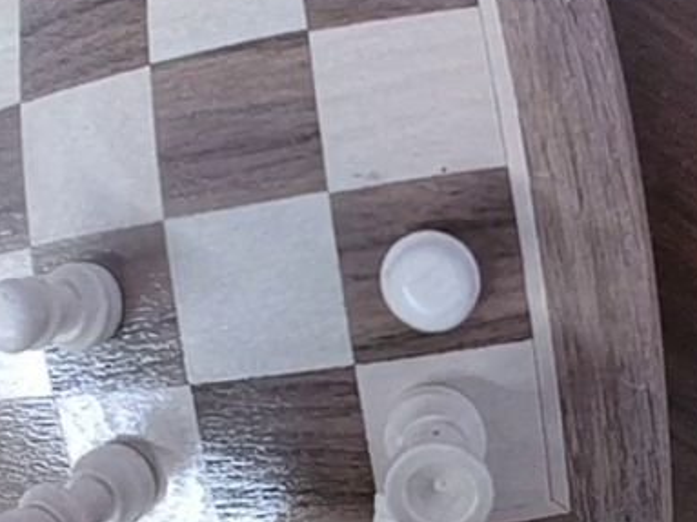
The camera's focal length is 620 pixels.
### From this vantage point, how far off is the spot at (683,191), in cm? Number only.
12.0

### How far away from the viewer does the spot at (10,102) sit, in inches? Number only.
4.4

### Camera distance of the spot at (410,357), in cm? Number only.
10.3

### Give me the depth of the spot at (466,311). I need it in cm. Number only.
9.5

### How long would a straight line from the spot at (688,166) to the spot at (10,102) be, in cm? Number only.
14.6

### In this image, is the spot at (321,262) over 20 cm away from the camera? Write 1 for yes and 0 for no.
0

